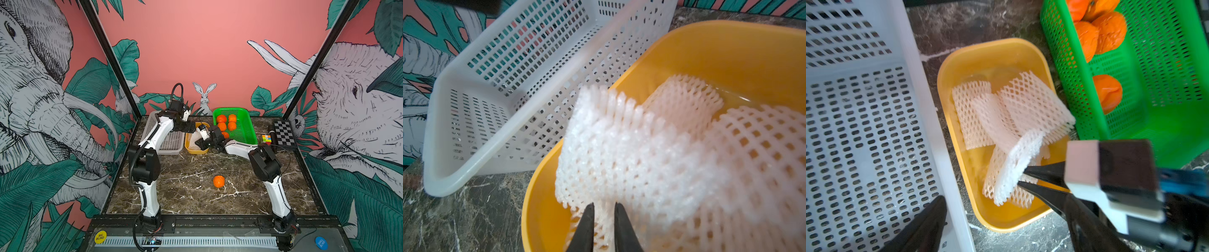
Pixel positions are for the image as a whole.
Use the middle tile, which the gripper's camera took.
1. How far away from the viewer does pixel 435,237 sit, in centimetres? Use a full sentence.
Along the camera's viewing axis, pixel 435,237 is 23.1 cm out.
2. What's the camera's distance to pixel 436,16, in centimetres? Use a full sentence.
The z-distance from the camera to pixel 436,16 is 30.8 cm.
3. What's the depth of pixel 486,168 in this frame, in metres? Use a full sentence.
From the lens, pixel 486,168 is about 0.136 m away.
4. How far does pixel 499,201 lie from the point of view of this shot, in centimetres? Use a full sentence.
Relative to the camera, pixel 499,201 sits at a depth of 21.6 cm.
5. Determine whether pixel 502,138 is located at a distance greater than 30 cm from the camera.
Nope.
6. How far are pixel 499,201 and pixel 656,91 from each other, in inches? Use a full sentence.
The straight-line distance between pixel 499,201 and pixel 656,91 is 10.6 in.
